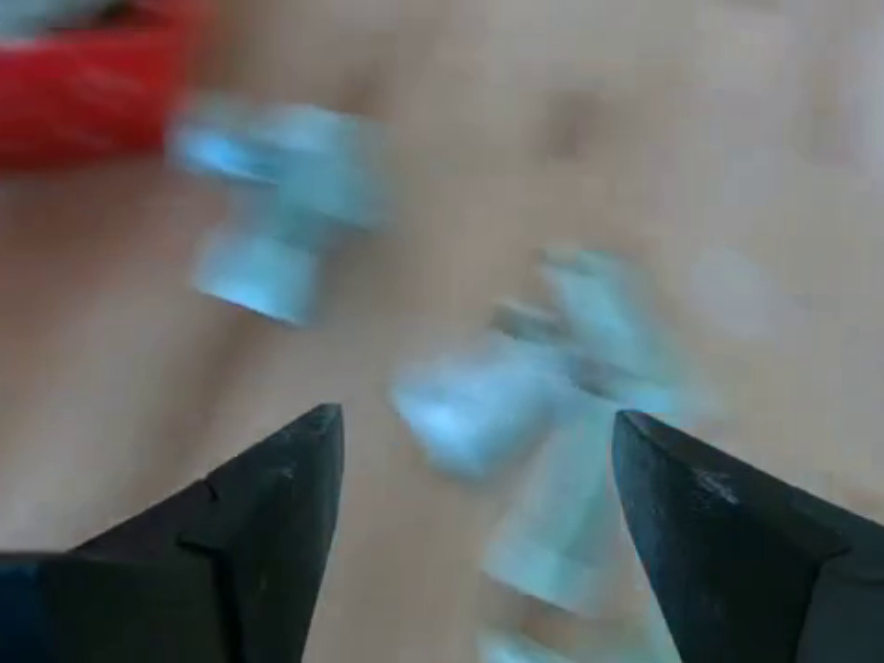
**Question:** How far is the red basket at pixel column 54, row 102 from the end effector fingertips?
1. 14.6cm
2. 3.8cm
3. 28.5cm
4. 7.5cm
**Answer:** 1.

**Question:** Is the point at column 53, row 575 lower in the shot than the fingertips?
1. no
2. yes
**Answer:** 2.

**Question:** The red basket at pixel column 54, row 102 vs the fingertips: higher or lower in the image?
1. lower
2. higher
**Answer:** 2.

